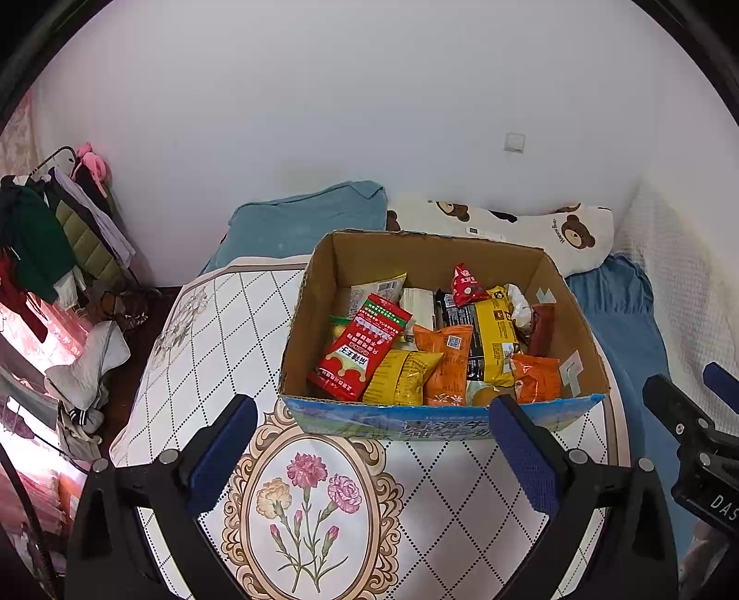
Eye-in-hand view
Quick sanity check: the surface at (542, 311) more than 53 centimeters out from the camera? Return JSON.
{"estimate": false}
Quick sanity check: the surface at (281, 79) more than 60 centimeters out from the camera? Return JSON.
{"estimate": true}
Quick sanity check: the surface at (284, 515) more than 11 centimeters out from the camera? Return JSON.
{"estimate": true}
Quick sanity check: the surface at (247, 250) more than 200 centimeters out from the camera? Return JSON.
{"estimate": false}
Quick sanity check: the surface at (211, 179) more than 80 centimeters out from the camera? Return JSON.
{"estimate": true}
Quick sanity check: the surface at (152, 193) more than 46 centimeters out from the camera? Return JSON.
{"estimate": true}
